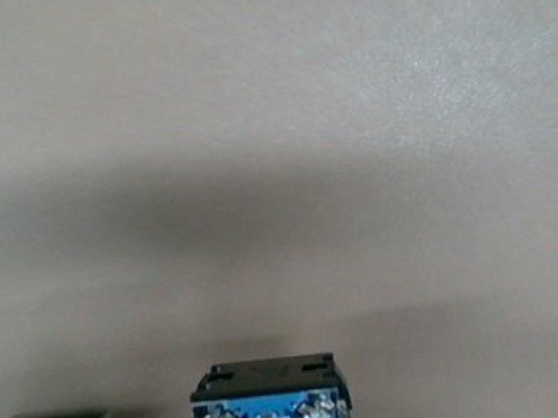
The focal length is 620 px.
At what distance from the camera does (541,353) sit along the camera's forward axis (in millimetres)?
194

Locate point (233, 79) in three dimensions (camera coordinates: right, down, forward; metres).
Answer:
(-0.013, -0.039, 0.191)

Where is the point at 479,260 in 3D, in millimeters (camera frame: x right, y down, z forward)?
(64, 17, 192)

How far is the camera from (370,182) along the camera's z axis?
0.628ft

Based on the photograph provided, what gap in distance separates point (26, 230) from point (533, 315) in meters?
0.166

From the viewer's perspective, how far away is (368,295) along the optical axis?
195 millimetres

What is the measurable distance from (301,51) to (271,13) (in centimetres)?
1.4

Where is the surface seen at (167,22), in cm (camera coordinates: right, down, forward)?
(-3.3, -5.6, 19.0)

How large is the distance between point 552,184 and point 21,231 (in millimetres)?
169

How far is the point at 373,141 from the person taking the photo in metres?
0.190

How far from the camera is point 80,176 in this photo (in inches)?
7.78

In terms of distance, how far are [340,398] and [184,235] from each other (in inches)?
3.14

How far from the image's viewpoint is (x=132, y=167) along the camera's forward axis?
0.643 ft

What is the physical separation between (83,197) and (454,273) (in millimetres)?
120

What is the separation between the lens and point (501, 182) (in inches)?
7.41

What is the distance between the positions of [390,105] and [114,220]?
0.094 meters

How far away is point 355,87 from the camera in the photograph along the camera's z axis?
188 millimetres

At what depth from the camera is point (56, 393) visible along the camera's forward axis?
207 millimetres
